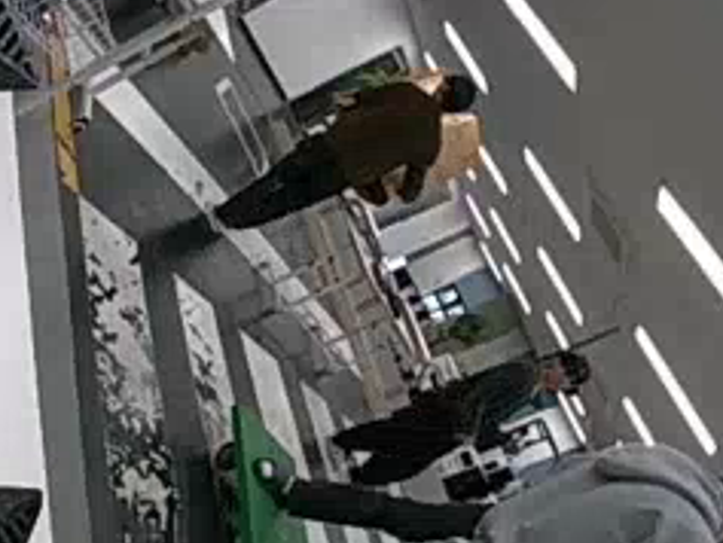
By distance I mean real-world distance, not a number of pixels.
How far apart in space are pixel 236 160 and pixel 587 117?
2810 millimetres

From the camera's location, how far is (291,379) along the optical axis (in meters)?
4.372

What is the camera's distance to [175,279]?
3.129m

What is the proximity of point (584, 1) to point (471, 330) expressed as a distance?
4471mm

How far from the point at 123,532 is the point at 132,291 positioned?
1.040 m

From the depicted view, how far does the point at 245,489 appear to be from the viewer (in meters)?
2.405

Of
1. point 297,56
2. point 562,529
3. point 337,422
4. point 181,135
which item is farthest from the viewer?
point 297,56

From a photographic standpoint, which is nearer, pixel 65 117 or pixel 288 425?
pixel 65 117

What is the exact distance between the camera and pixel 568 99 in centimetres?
538.1

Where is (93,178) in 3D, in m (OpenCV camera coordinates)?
(-1.134, -0.394, 2.694)

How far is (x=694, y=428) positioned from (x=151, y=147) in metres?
4.887

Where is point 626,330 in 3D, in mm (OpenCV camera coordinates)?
(2446, 559, 6468)

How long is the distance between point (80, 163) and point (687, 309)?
4290mm

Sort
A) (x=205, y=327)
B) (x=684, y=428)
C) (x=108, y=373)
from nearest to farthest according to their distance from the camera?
(x=108, y=373), (x=205, y=327), (x=684, y=428)

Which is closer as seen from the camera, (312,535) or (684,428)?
(312,535)

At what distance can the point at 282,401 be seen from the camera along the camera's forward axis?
3.964 m

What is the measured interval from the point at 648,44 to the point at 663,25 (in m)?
0.248

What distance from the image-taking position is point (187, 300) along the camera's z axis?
3148 millimetres

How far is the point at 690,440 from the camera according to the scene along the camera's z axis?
19.710ft

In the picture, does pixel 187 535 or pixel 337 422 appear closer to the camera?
pixel 187 535

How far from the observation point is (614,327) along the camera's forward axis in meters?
6.687

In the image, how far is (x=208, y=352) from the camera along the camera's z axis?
3.130 m

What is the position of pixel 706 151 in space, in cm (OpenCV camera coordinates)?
(185.1, -65.3, 381.8)
